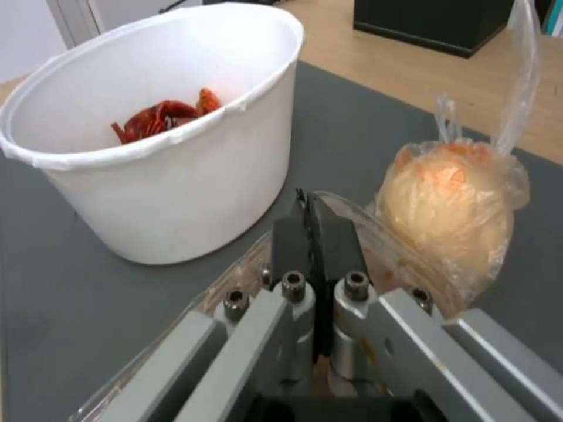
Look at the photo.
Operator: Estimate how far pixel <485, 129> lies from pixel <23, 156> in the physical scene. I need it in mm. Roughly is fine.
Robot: 385mm
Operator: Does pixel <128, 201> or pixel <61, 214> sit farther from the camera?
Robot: pixel <61, 214>
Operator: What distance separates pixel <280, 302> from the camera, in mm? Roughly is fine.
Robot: 79mm
